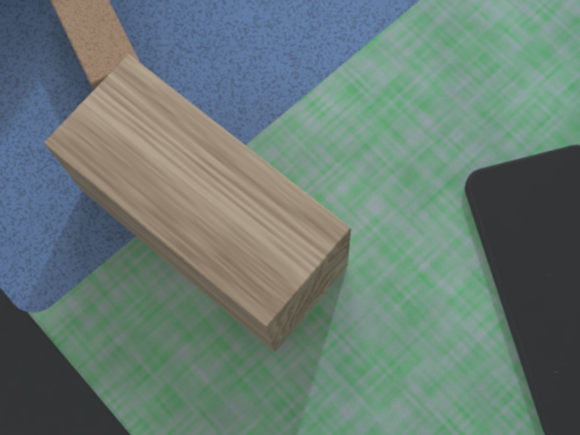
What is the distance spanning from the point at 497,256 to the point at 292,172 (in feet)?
0.392

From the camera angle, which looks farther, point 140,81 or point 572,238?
point 572,238

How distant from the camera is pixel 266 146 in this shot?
1.703ft

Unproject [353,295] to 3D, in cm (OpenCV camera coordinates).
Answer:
(3.4, 4.1, 49.3)

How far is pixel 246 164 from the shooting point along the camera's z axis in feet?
1.437

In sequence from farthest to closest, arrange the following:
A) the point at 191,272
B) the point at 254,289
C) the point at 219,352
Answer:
the point at 219,352, the point at 191,272, the point at 254,289

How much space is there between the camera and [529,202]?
1.625 ft

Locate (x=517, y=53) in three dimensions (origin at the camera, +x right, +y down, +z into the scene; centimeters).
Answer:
(12.9, -9.3, 52.9)

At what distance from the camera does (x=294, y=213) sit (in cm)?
43.0

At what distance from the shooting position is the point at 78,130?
446 millimetres

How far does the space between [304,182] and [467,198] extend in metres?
0.088

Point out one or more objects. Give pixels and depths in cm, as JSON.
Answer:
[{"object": "block", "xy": [203, 201], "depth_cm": 43.3}]

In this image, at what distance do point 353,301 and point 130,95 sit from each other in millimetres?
157

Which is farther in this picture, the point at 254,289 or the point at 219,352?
the point at 219,352

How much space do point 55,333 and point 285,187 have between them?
0.155 meters

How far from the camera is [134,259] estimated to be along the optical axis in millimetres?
503

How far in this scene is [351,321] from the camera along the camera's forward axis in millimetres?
489

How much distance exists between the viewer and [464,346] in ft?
1.585
